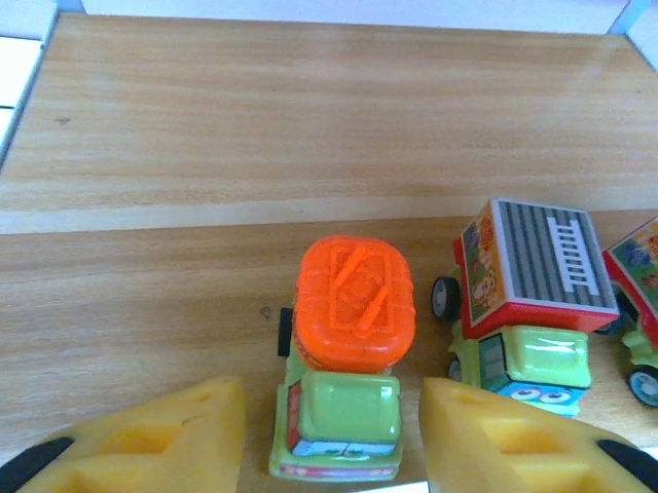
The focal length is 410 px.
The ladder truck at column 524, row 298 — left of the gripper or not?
No.
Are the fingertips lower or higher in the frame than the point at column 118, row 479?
Higher.
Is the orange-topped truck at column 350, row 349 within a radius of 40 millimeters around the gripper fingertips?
Yes.
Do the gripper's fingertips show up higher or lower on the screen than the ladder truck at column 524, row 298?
Lower.
